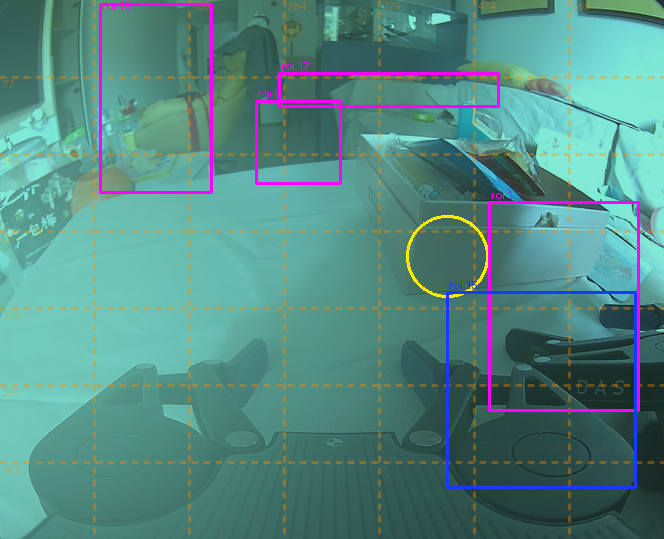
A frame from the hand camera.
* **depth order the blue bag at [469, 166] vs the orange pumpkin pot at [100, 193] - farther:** orange pumpkin pot
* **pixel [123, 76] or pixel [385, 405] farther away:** pixel [123, 76]
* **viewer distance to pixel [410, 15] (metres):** 1.474
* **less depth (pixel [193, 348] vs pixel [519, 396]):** pixel [519, 396]
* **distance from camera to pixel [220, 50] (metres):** 1.473
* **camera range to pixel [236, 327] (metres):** 0.177
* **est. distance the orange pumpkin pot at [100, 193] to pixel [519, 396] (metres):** 0.653
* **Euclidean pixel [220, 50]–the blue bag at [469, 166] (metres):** 1.997
